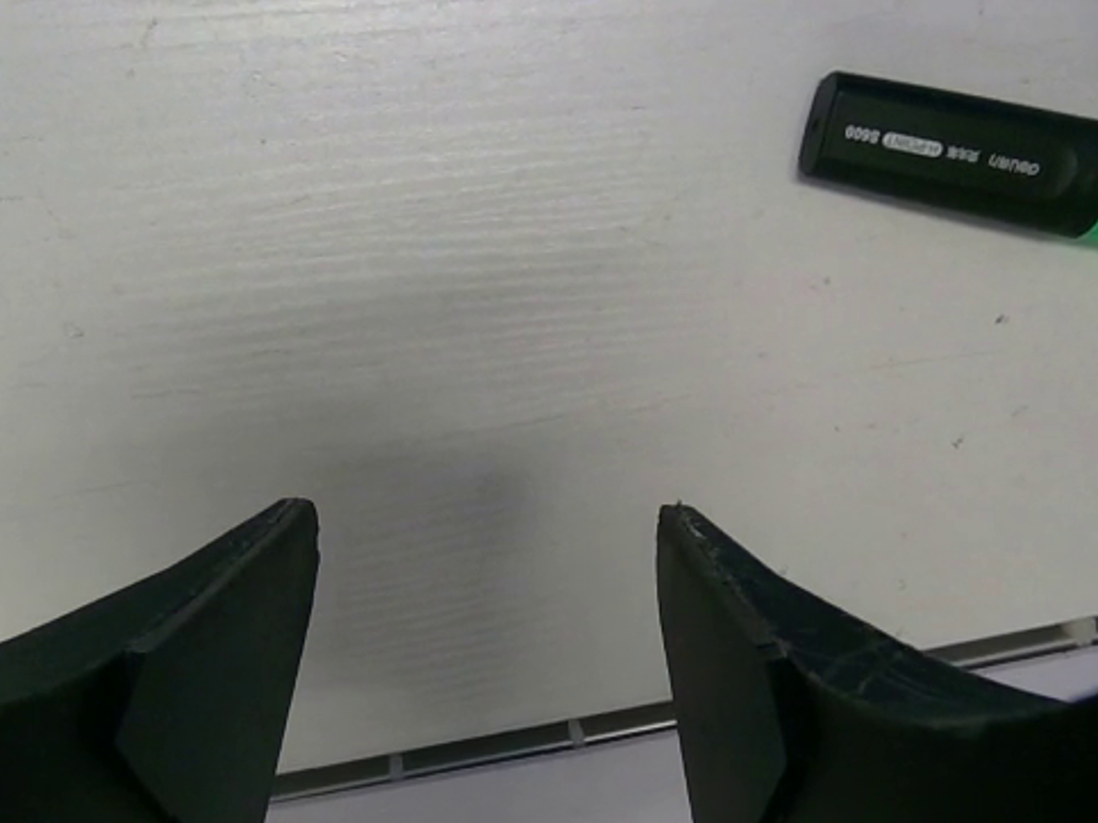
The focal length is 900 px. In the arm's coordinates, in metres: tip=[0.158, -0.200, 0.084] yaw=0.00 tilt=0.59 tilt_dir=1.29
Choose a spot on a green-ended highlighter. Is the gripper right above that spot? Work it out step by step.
Green-ended highlighter: pixel (1055, 173)
Where the gripper would land: (438, 395)
Error right in the image: about 0.144 m
Error up in the image: about 0.053 m
Image right, in the arm's axes = (cos(yaw), sin(yaw)) = (cos(0.00), sin(0.00)) = (1.000, 0.000)
Image up, in the arm's axes = (-sin(yaw), cos(yaw)) = (0.000, 1.000)
Move = error right * image right + error up * image up = 0.144 * (1.000, 0.000) + 0.053 * (0.000, 1.000) = (0.144, 0.053) m
Goal = tip + move = (0.158, -0.200) + (0.144, 0.053) = (0.302, -0.147) m
Length of the move = sqrt(0.144^2 + 0.053^2) = 0.153 m
Lined up (within 0.02 m)? 0.153 >= 0.02, so no
